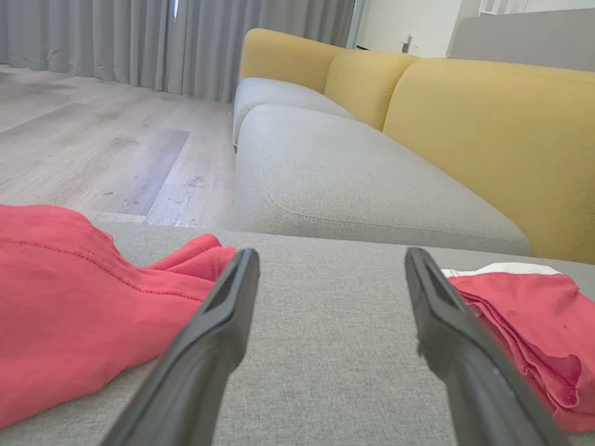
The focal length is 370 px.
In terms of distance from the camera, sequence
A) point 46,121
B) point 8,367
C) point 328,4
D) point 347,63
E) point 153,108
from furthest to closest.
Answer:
1. point 328,4
2. point 153,108
3. point 347,63
4. point 46,121
5. point 8,367

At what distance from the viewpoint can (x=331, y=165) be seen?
2.597 feet

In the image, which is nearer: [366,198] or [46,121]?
[366,198]

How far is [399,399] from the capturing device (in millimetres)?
222

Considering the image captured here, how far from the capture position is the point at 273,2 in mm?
3260

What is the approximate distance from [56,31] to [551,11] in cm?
349.4

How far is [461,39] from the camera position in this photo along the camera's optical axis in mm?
1678

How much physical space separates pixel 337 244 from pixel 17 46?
12.445 ft

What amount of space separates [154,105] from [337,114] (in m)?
1.672

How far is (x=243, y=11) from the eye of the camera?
325.4 cm

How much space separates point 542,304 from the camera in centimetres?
30.1

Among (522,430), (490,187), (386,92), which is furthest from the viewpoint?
(386,92)

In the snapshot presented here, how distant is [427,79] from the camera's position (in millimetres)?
1336

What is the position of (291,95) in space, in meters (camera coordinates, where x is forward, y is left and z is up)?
(1.906, 0.026, 0.642)

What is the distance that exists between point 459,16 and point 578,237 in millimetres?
1450

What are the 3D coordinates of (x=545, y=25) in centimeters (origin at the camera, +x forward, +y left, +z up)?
(118.8, -84.2, 67.4)

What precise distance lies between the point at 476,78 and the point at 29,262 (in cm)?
118.4

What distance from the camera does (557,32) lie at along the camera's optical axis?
1134 mm

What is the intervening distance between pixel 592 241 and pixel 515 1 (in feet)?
4.966

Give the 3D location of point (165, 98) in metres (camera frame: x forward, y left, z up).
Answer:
(3.075, 1.044, 0.988)

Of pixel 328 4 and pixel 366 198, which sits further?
pixel 328 4

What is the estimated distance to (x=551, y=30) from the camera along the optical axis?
1160 mm

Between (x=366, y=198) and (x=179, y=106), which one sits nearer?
(x=366, y=198)
